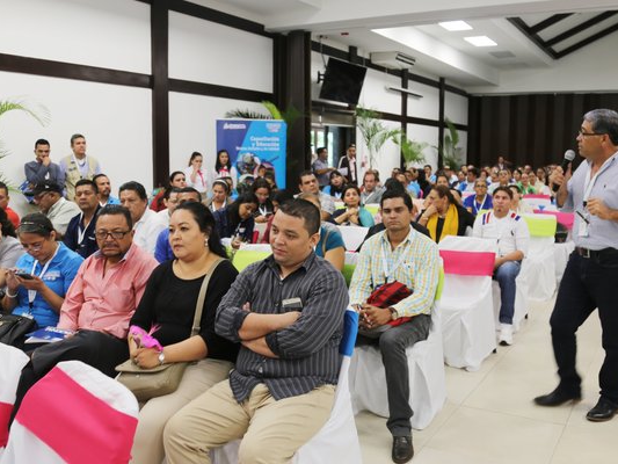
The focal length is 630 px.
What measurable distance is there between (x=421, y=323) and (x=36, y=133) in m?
5.63

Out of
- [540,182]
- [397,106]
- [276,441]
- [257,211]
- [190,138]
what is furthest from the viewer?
[397,106]

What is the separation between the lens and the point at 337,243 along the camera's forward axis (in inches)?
154

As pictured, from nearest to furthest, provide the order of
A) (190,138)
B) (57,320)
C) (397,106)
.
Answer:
1. (57,320)
2. (190,138)
3. (397,106)

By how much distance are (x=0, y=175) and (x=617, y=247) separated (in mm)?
6101

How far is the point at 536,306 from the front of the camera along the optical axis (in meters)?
6.41

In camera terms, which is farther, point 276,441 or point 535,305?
point 535,305

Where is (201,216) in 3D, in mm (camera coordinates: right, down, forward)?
(-468, -68, 2773)

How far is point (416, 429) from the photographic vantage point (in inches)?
135

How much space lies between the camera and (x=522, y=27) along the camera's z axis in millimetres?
14844

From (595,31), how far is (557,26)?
3054 mm

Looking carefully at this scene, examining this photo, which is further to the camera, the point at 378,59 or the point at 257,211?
the point at 378,59

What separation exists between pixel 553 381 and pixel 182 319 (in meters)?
2.69

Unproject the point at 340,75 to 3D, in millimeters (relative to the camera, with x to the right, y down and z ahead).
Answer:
(630, -3120, 12658)

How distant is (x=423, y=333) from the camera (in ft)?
11.5

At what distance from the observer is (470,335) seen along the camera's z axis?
14.4 feet

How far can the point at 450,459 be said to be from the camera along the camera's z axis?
3.07 metres

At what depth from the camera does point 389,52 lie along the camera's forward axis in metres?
14.0

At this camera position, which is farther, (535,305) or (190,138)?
(190,138)

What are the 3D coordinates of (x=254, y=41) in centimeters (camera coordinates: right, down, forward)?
(-90, -318, 1058)

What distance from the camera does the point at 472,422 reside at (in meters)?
3.53

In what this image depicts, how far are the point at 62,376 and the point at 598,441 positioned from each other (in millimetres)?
2703

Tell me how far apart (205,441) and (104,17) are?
712cm
